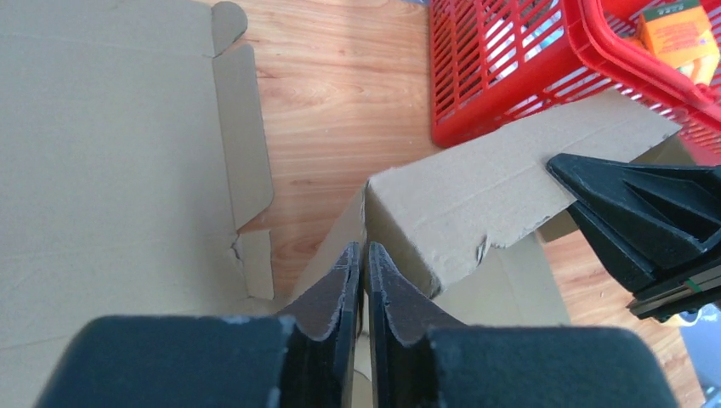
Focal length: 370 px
The lateral move that lines the hand up with the cardboard seen at (136, 169) is 20 centimeters to the left.
Along where the gripper points, the separation between its tips and the cardboard seen at (136, 169) is 14 centimeters.
